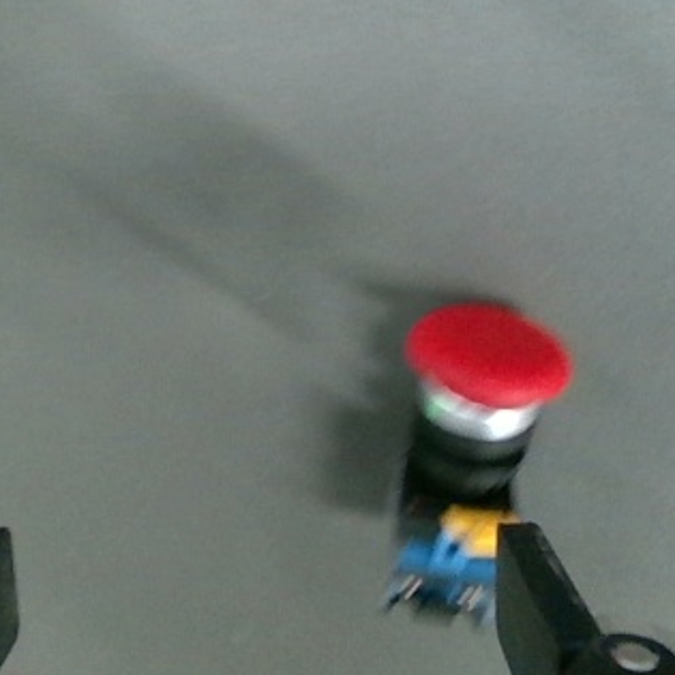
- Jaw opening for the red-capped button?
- 1.5 inches
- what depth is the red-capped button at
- 7.8 inches
